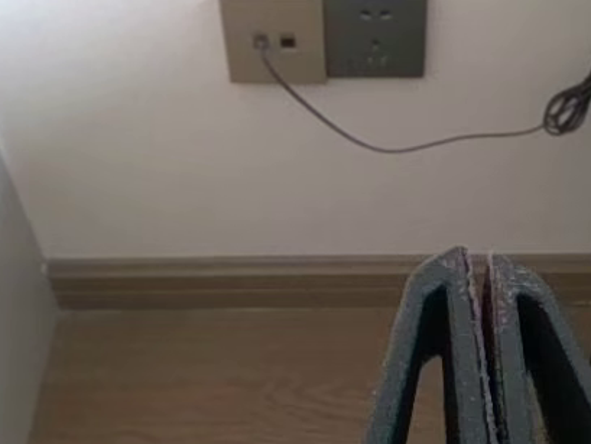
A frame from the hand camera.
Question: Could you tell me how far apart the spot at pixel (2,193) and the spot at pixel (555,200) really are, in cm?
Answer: Close to 53.9 centimeters.

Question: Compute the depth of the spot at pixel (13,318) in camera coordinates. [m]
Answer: The camera is 0.922 meters from the spot at pixel (13,318).

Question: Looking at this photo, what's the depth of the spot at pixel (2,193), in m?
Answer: That's 0.912 meters.

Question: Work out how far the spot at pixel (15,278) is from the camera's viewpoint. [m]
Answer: 0.935 meters or so.

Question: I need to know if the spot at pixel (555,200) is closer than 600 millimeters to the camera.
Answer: No.

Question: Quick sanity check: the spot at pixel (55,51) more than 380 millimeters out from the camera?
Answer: Yes.

